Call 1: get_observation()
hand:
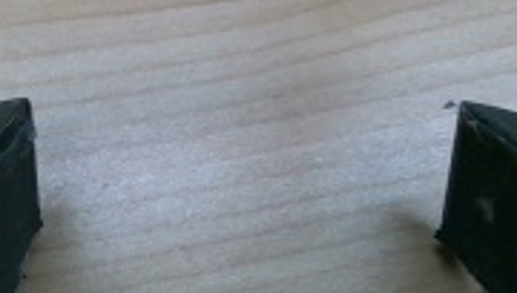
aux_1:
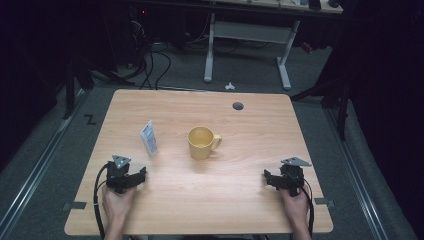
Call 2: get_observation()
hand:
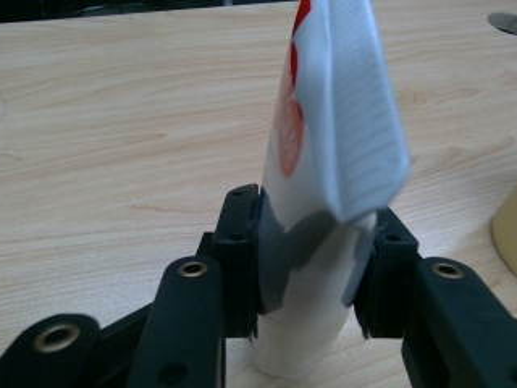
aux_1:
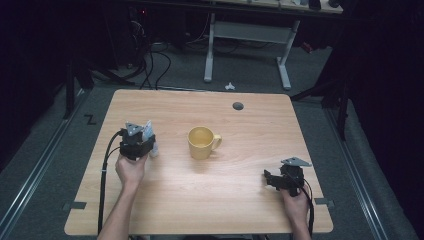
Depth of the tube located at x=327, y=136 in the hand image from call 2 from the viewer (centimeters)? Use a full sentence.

Along the camera's viewing axis, the tube located at x=327, y=136 in the hand image from call 2 is 6.3 cm out.

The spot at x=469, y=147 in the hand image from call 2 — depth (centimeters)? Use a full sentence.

The range from the camera to the spot at x=469, y=147 in the hand image from call 2 is 25.1 cm.

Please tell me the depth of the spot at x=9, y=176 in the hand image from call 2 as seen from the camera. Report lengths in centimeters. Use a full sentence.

The spot at x=9, y=176 in the hand image from call 2 sits 22.0 cm from the camera.

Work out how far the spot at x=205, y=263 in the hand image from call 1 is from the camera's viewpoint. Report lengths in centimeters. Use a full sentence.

Along the camera's viewing axis, the spot at x=205, y=263 in the hand image from call 1 is 10.5 cm out.

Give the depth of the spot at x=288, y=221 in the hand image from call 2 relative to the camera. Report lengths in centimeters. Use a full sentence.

The z-distance from the camera to the spot at x=288, y=221 in the hand image from call 2 is 7.2 cm.

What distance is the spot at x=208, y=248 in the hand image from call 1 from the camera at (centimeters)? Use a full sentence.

The distance between the camera and the spot at x=208, y=248 in the hand image from call 1 comes out to 10.6 cm.

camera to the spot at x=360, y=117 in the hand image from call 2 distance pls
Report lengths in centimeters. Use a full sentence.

The spot at x=360, y=117 in the hand image from call 2 appears at a camera distance of 6.2 cm.

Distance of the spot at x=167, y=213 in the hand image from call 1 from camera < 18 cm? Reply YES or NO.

YES.

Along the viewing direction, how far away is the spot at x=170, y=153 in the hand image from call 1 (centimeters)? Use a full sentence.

The z-distance from the camera to the spot at x=170, y=153 in the hand image from call 1 is 11.3 cm.

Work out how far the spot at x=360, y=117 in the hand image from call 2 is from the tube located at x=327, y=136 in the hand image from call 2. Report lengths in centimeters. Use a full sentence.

In the real scene, the spot at x=360, y=117 in the hand image from call 2 and the tube located at x=327, y=136 in the hand image from call 2 are separated by 0.7 cm, point to point.

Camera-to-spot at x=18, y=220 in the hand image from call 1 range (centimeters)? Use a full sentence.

The range from the camera to the spot at x=18, y=220 in the hand image from call 1 is 8.2 cm.

